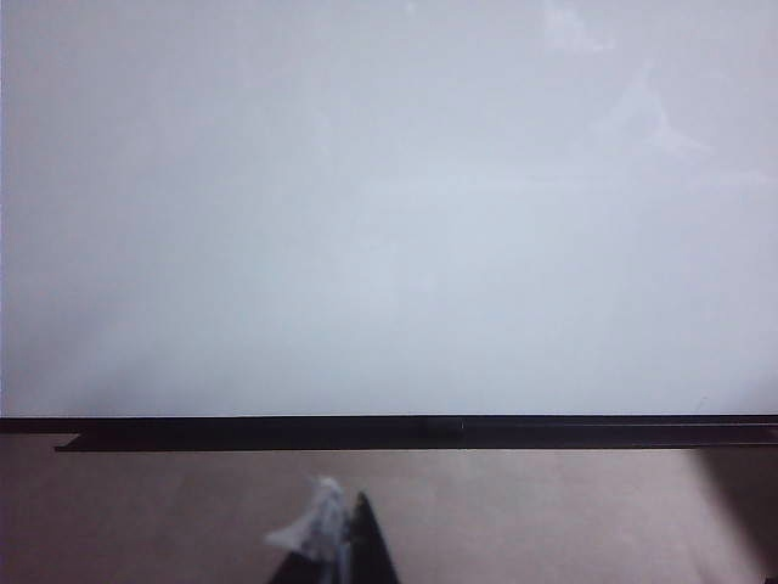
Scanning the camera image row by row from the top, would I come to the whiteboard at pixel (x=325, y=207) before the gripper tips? yes
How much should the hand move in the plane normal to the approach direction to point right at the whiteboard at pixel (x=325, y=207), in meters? left 0.048 m and down 0.060 m
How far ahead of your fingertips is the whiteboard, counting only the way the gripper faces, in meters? 0.315 m
